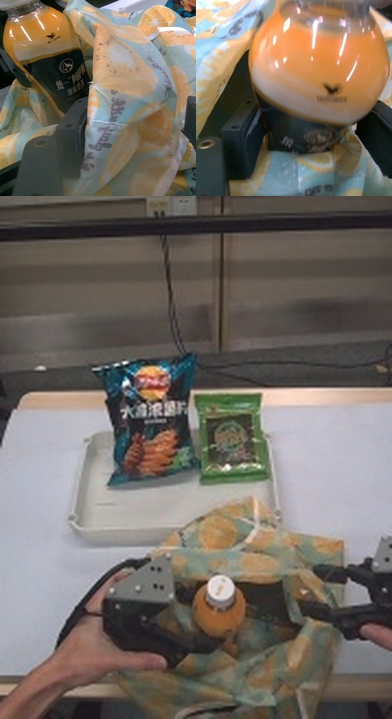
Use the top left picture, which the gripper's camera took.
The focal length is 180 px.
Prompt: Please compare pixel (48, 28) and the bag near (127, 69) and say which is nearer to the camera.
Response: bag near (127, 69)

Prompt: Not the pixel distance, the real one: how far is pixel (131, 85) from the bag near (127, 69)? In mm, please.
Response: 8

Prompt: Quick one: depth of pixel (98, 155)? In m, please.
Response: 0.076

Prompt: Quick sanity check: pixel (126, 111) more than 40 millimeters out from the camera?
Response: Yes.

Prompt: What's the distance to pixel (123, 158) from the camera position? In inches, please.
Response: 3.3

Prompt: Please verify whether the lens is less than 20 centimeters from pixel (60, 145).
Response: Yes.

